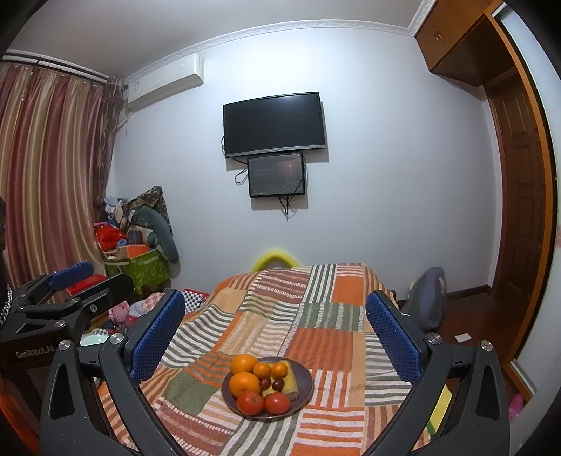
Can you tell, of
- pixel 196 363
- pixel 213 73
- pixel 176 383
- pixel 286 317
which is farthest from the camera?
pixel 213 73

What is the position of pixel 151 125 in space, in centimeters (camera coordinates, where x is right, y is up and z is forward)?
(-114.9, 100.1, 161.9)

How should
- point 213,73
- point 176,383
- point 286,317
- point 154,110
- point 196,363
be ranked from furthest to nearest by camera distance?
point 154,110, point 213,73, point 286,317, point 196,363, point 176,383

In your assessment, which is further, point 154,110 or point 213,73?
point 154,110

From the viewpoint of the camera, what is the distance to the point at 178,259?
170.9 cm

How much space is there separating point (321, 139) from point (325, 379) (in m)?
1.38

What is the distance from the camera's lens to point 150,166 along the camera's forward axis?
5.531 feet

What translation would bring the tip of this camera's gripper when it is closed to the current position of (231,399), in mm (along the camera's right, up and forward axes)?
(-88, -302, 210)

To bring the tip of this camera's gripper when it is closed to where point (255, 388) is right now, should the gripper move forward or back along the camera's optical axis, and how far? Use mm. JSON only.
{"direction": "forward", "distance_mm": 209}

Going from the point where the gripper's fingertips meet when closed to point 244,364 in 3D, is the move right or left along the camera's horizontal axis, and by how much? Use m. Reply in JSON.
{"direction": "left", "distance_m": 0.065}

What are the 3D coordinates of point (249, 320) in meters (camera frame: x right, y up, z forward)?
(-0.080, -0.277, 0.645)

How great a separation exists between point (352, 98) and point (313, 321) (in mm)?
1519

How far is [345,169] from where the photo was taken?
143.1 cm

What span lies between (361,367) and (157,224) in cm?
171.4

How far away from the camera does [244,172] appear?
61.44 inches

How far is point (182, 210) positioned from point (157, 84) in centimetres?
121.3

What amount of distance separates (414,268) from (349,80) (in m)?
1.55

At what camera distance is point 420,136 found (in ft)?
4.14

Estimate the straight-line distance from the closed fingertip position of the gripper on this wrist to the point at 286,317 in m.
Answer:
0.59

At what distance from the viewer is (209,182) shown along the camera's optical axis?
1.62 metres

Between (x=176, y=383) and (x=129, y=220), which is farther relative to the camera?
(x=129, y=220)

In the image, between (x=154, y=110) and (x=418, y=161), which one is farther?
(x=154, y=110)

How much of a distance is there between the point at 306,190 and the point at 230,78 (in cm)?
113.1

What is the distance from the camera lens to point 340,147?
1.41 metres

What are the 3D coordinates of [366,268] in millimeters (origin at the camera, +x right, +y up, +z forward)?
(404, -157, 886)

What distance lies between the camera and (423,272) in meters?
1.45

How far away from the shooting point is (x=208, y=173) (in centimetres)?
160.8
